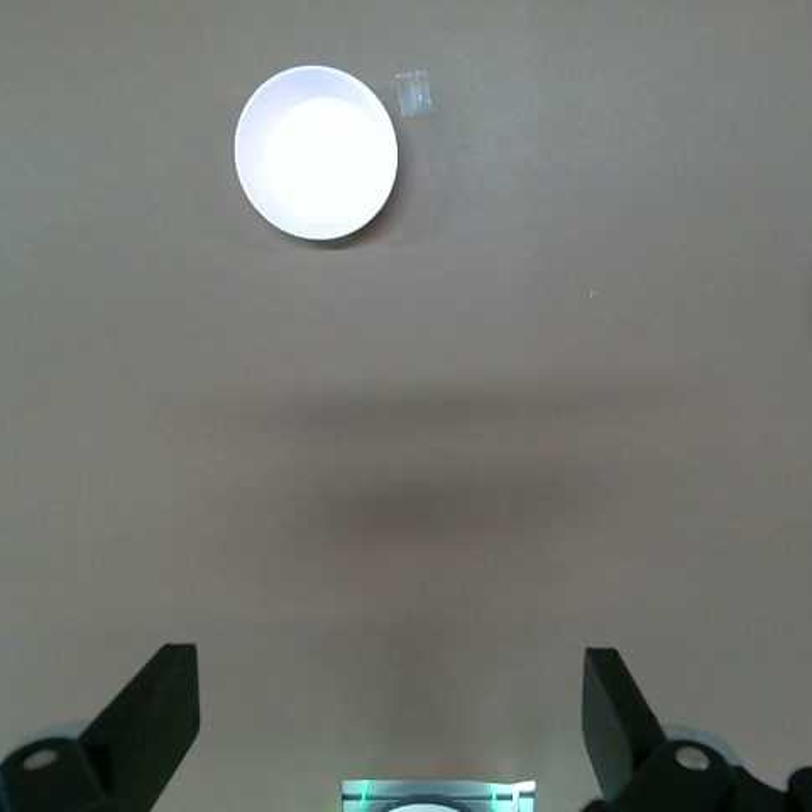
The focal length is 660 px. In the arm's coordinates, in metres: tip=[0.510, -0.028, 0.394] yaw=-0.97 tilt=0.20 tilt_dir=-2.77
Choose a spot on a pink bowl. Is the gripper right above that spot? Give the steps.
Pink bowl: pixel (315, 149)
Spot straight below the gripper: (443, 355)
Error right in the image ≈ -0.097 m
Error up in the image ≈ 0.165 m
Image right, in the arm's axes = (cos(yaw), sin(yaw)) = (cos(-0.97), sin(-0.97)) = (0.565, -0.825)
Image up, in the arm's axes = (-sin(yaw), cos(yaw)) = (0.825, 0.565)
Move = error right × image right + error up × image up = -0.097 × (0.565, -0.825) + 0.165 × (0.825, 0.565) = (0.081, 0.173) m
Target = tip + move = (0.510, -0.028) + (0.081, 0.173) = (0.591, 0.145) m
Distance to move = √(0.081² + 0.173²) = 0.191 m
Lined up (within 0.02 m)? 0.191 ≥ 0.02, so no
